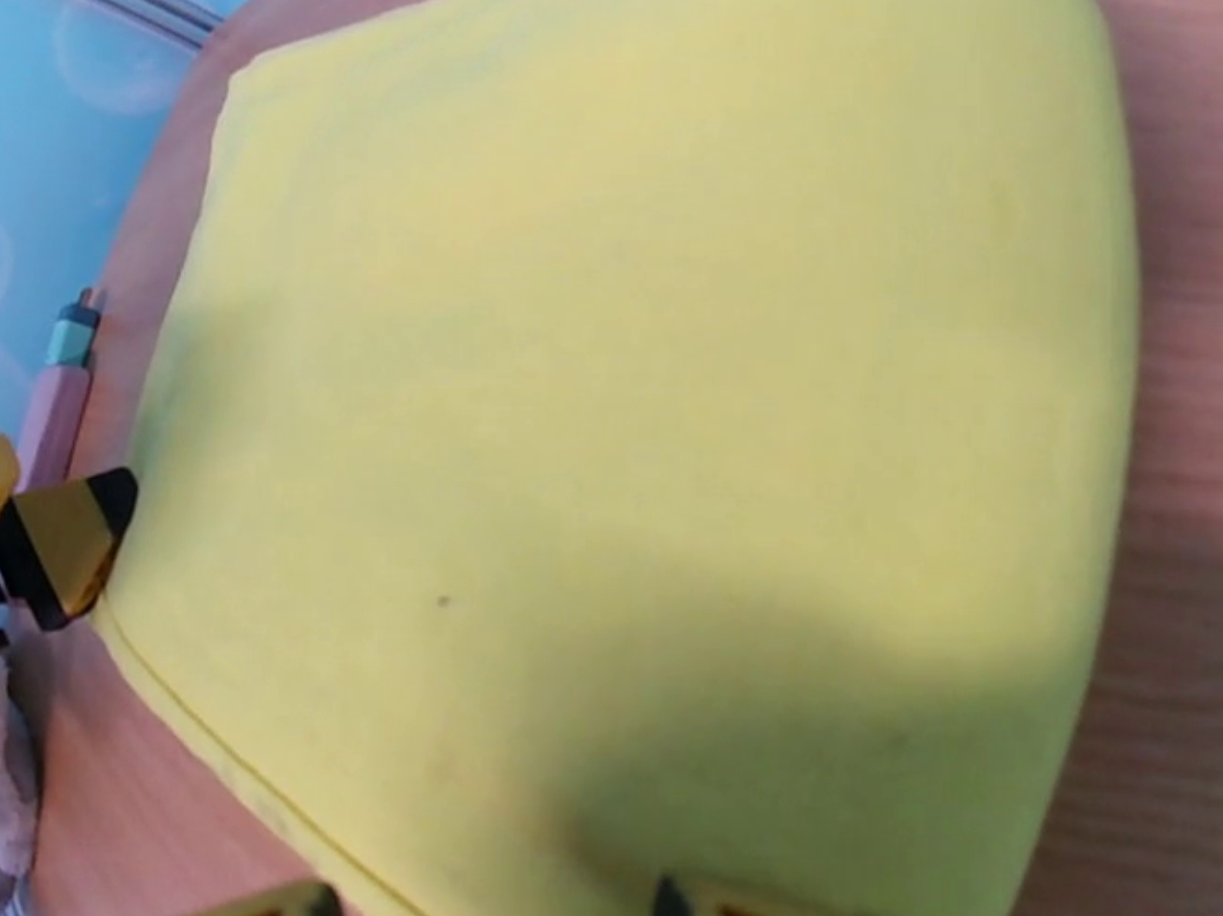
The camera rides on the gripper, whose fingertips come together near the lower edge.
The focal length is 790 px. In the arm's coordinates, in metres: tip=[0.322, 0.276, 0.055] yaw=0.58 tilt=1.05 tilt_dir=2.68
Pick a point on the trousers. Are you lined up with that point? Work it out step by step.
Trousers: pixel (631, 426)
Spot straight below the gripper: (668, 887)
Offset right in the picture ≈ 0.000 m
Offset up in the picture ≈ 0.081 m
Picture right, in the arm's axes = (cos(yaw), sin(yaw)) = (cos(0.58), sin(0.58)) = (0.836, 0.548)
Picture up, in the arm's axes = (-sin(yaw), cos(yaw)) = (-0.548, 0.836)
Move = offset right · picture right + offset up · picture up = 0.000 · (0.836, 0.548) + 0.081 · (-0.548, 0.836) = (-0.044, 0.068) m
Target = tip + move = (0.322, 0.276) + (-0.044, 0.068) = (0.278, 0.344) m
Length of the move = √((-0.044)² + 0.068²) = 0.081 m
Lined up (within 0.02 m)? 0.081 ≥ 0.02, so no
